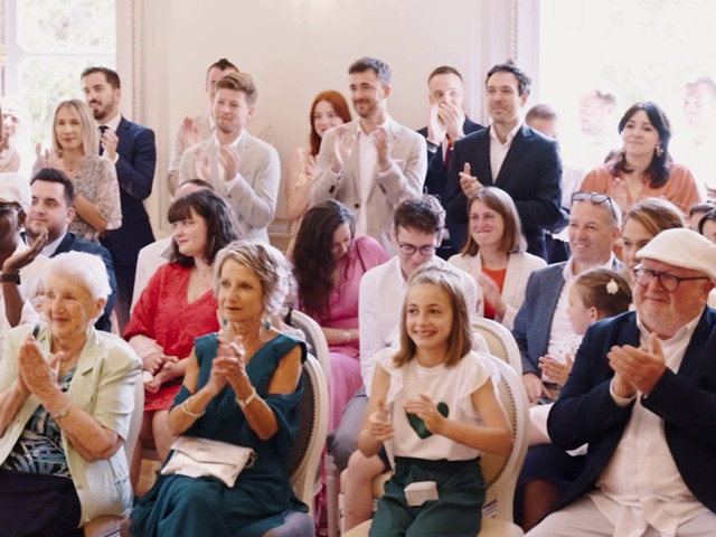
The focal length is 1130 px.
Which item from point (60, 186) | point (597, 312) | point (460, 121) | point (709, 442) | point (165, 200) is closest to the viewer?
point (709, 442)

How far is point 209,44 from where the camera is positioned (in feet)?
22.4

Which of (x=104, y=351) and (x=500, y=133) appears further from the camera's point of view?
(x=500, y=133)

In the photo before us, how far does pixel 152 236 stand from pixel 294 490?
3035mm

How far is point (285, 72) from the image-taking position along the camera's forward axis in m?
6.73

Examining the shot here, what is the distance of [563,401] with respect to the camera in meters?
3.08

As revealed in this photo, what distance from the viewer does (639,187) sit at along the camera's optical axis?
5.04m

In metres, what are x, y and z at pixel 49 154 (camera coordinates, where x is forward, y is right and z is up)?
(5.62, -1.53, 0.56)

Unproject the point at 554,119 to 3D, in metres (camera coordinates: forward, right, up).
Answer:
(5.95, 1.03, 0.78)

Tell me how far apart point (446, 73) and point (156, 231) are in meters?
2.10

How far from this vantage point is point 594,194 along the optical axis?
420 cm

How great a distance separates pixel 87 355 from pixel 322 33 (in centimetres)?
380

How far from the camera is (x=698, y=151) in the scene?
6.00m

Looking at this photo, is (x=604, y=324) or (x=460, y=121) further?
(x=460, y=121)

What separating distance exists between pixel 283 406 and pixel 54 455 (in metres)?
0.67

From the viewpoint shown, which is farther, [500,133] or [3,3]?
[3,3]

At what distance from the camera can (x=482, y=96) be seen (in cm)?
643

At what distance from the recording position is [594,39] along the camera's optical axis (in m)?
6.55

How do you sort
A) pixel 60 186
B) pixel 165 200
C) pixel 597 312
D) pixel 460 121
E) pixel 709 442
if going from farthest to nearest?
pixel 165 200, pixel 460 121, pixel 60 186, pixel 597 312, pixel 709 442

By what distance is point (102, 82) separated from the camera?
248 inches

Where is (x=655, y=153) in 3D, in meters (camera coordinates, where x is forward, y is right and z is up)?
(5.00, 1.31, 0.51)

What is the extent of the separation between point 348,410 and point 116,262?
97.5 inches

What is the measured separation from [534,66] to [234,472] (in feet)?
13.2
